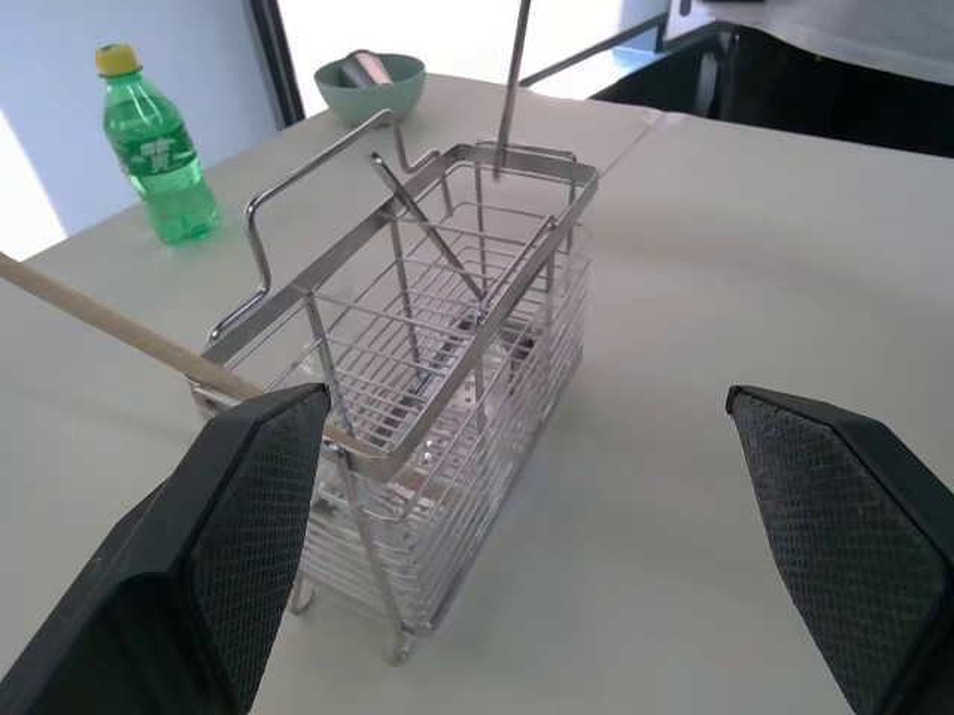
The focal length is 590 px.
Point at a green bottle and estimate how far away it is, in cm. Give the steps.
Position in the image: (143, 125)
Opposite edges: (119, 159), (183, 127)
Apparent size = sqrt((183 - 119)**2 + (159 - 127)**2) = 72 px
Actual size ~ 6.4 cm
Distance = focal length * actual size / apparent size = 590 * 6.4 / 72 = 52.4 cm
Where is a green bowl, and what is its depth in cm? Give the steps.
Position in the image: (355, 105)
Opposite edges: (322, 94), (421, 84)
Apparent size = sqrt((421 - 322)**2 + (94 - 84)**2) = 100 px
Actual size ~ 12.8 cm
Distance = focal length * actual size / apparent size = 590 * 12.8 / 100 = 75.5 cm
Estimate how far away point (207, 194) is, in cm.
56.1
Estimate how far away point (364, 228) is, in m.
0.283
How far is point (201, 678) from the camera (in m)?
0.062
